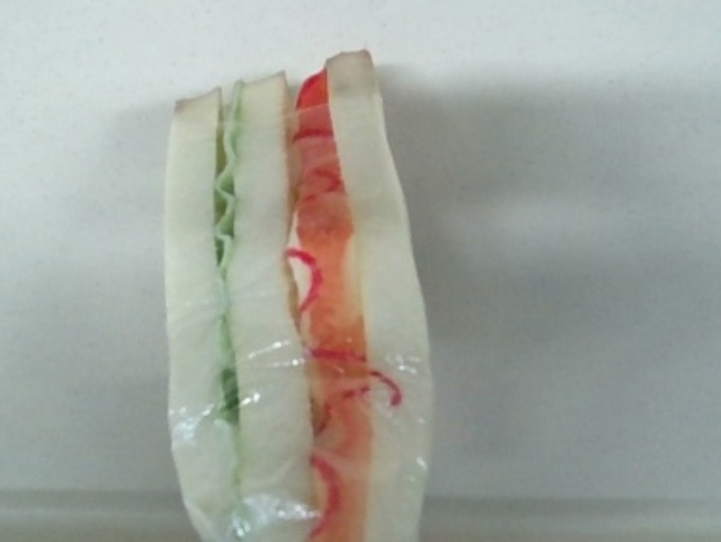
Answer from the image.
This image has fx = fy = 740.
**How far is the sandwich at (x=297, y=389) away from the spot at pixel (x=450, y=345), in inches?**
approx. 4.4 in

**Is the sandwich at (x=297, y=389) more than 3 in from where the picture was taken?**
yes

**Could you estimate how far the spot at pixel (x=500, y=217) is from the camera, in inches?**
approx. 8.5 in

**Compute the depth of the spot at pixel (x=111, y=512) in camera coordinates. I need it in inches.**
approx. 9.9 in

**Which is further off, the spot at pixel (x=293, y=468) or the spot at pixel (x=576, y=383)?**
the spot at pixel (x=576, y=383)

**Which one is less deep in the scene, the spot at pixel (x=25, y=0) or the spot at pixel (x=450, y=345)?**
the spot at pixel (x=25, y=0)

